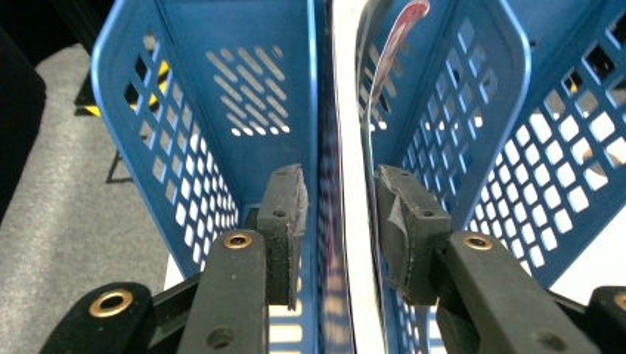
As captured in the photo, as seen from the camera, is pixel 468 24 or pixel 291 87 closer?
pixel 468 24

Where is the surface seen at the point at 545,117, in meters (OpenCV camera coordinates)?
(0.166, -0.043, 0.227)

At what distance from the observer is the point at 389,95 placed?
24.2 cm

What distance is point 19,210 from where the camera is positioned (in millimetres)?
1075

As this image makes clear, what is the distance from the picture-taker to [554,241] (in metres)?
0.236

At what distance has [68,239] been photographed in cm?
102.6

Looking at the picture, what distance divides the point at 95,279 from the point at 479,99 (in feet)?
3.757

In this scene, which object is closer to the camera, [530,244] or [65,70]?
[530,244]

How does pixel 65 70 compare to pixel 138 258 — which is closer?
pixel 138 258

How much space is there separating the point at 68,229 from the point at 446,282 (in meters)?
1.288

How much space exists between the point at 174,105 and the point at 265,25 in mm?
71

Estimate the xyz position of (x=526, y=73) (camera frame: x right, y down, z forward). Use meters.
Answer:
(0.084, -0.041, 0.125)

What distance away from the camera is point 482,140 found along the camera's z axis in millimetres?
159

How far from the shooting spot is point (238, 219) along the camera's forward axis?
1.161 ft

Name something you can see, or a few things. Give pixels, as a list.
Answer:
- thin glossy magazine (355, 244)

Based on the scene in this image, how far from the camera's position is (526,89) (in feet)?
0.416

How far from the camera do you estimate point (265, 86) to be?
0.227 metres

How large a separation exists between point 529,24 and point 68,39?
56.80 inches
